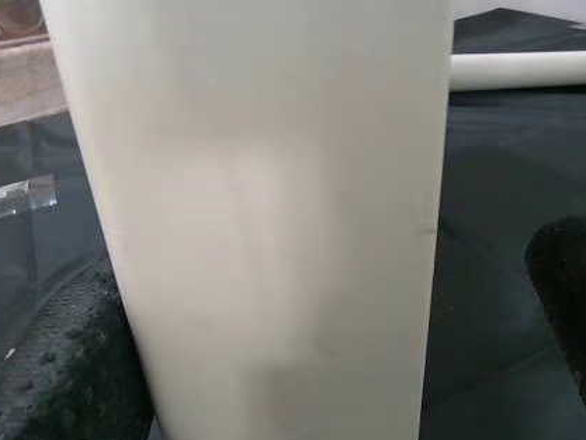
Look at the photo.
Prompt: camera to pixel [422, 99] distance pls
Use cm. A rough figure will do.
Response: about 6 centimetres

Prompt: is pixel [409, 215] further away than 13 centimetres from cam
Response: no

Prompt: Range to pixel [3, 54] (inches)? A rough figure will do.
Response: about 41 inches

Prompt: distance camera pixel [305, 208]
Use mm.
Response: about 66 millimetres

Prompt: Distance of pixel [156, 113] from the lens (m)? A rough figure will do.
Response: about 0.06 metres

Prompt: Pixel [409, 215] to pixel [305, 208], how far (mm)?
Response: about 12 millimetres

